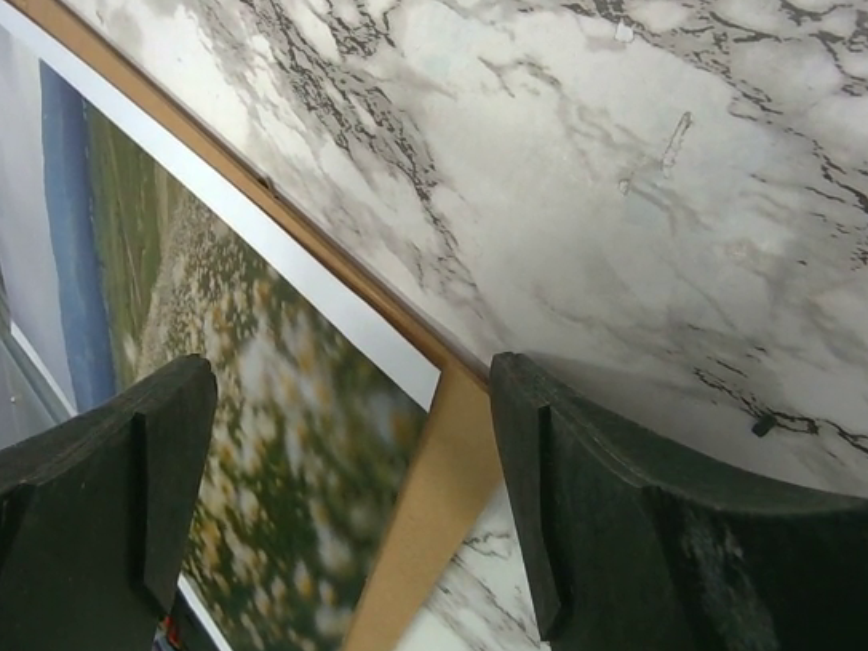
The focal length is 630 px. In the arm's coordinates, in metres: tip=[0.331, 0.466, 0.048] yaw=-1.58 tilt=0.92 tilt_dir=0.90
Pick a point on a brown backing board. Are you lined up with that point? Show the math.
Brown backing board: at (454, 477)
Where the gripper would land if lowered vertically: (429, 333)
Offset right in the picture ≈ 0.011 m
Offset up in the picture ≈ -0.040 m
Picture right, in the arm's axes = (cos(yaw), sin(yaw)) = (cos(-1.58), sin(-1.58)) = (-0.009, -1.000)
Picture up, in the arm's axes = (-sin(yaw), cos(yaw)) = (1.000, -0.009)
Move = offset right × picture right + offset up × picture up = 0.011 × (-0.009, -1.000) + (-0.040) × (1.000, -0.009) = (-0.040, -0.011) m
Target = tip + move = (0.331, 0.466) + (-0.040, -0.011) = (0.291, 0.455) m
Distance to move = √((-0.040)² + (-0.011)²) = 0.041 m
Lined up (within 0.02 m)? 0.041 ≥ 0.02, so no
